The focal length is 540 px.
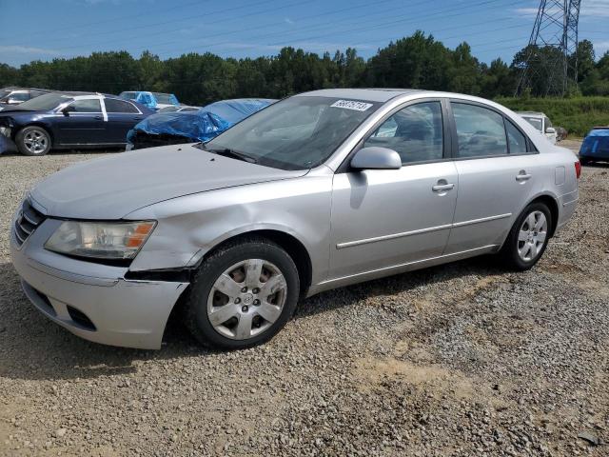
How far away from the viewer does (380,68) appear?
71.9 meters

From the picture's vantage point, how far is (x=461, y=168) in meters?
4.15

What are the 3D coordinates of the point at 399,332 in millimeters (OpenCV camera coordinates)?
(645, 710, 3688)

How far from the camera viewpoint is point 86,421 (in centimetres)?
258

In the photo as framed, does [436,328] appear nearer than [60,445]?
No

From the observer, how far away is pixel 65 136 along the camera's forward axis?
40.3 feet

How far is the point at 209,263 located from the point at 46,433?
3.69 ft

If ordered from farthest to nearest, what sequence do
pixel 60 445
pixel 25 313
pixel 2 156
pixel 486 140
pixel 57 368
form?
pixel 2 156 → pixel 486 140 → pixel 25 313 → pixel 57 368 → pixel 60 445

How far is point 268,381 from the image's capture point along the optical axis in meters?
3.00

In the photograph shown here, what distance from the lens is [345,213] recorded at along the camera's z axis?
3.49 m

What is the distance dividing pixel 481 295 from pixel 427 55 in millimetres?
73776

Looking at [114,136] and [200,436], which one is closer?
[200,436]

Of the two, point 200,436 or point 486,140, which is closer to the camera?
point 200,436

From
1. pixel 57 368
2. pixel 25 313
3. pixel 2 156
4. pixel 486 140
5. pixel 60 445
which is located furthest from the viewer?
pixel 2 156

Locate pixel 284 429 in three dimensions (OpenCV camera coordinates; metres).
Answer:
(-0.10, 0.97, 2.60)

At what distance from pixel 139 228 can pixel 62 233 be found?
0.44m

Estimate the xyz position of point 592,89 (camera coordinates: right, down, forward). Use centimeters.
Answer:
(3410, -1640, 6412)

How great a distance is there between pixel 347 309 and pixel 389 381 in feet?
3.11

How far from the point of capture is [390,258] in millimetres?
3879

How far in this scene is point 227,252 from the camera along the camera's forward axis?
3049mm

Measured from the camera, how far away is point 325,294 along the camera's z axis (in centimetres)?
423

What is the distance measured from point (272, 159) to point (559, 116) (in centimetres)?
4266

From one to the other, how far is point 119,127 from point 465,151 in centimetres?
1058
